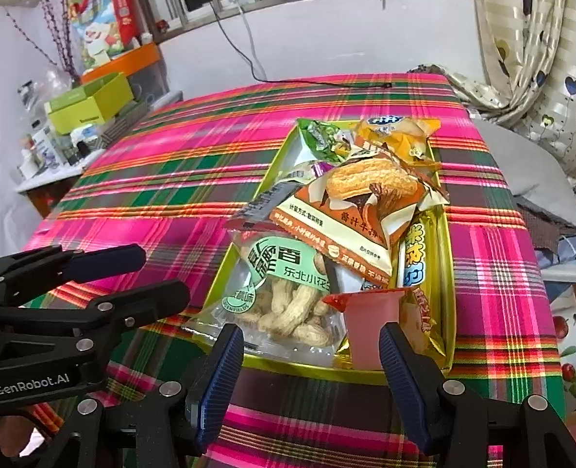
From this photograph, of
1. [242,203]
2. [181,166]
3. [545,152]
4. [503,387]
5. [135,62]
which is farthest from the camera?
[135,62]

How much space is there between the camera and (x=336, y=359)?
15.5cm

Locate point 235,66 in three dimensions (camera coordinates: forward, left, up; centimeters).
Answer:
(85.6, 17.7, 54.6)

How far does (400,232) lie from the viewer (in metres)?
0.18

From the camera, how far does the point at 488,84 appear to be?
626 mm

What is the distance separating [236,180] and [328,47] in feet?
2.07

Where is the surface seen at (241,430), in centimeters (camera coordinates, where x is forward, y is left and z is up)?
(15.3, 3.1, -11.9)

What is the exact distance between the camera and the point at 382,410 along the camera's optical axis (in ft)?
0.47

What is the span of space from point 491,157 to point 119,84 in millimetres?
899

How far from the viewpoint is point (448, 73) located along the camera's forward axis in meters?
0.62

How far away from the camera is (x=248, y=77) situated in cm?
87.3

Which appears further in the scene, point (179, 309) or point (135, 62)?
point (135, 62)

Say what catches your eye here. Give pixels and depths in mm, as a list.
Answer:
- yellow packet [396, 132]: 245 mm
- peanut bag [281, 290]: 162 mm
- yellow-green tray [449, 270]: 160 mm
- pink jelly cup [366, 329]: 137 mm
- plaid-covered table [194, 164]: 417 mm
- orange-and-white packet [354, 222]: 159 mm

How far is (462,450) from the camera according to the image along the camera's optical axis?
0.148ft

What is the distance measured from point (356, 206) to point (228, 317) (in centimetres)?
9.3

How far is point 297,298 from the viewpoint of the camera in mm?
163

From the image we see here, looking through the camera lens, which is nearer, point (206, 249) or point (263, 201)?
point (263, 201)

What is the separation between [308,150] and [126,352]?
295 millimetres
